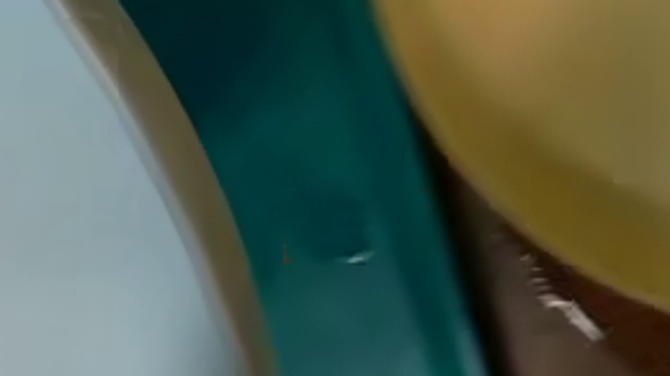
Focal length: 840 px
The estimated depth of the point at [52, 289] from the camera is 11 centimeters.
The point at [297, 199] and the point at [338, 338] sit about 4 centimeters from each other.
The camera sees the point at [297, 199] at a depth of 21 centimeters.
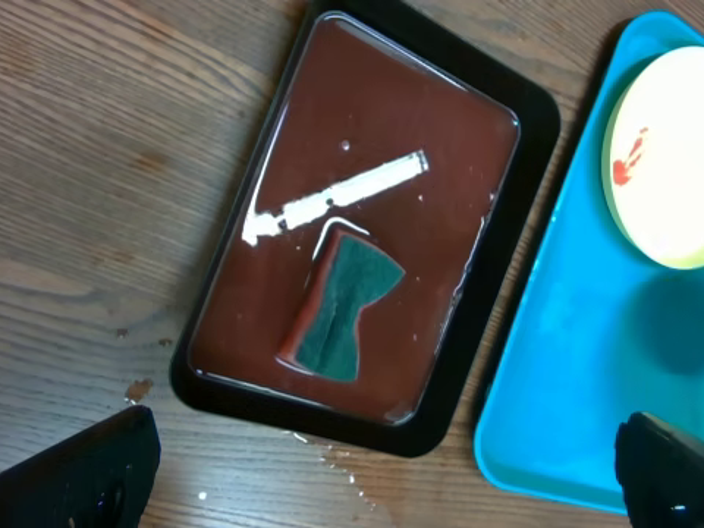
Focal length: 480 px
The estimated depth of the point at [473, 110] from the camera is 34 centimeters.
The point at [141, 283] and the point at [473, 110] sit about 25 centimeters from each other.
The camera sees the point at [584, 304] at a depth of 39 centimeters.
